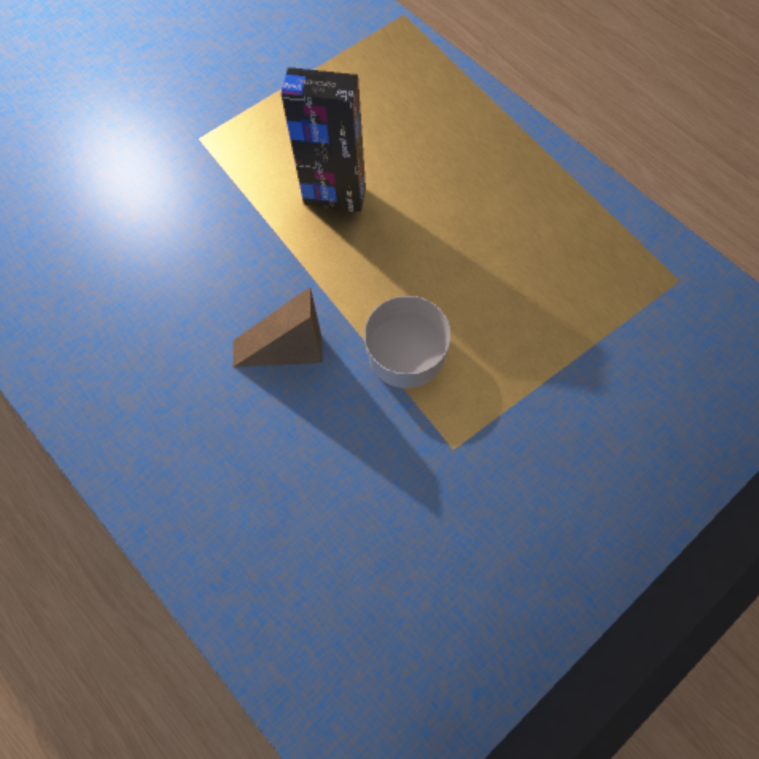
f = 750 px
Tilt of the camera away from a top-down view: 21°
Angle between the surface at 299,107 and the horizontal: 90°
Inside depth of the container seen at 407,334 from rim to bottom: 5.7 cm
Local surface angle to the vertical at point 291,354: 0°
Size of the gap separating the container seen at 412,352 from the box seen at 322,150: 19.2 cm
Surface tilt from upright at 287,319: 40°
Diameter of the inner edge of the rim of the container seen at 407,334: 11.8 cm
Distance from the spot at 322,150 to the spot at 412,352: 31.7 cm
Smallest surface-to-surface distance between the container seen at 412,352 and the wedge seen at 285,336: 6.5 cm
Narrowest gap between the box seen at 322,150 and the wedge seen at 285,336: 22.2 cm
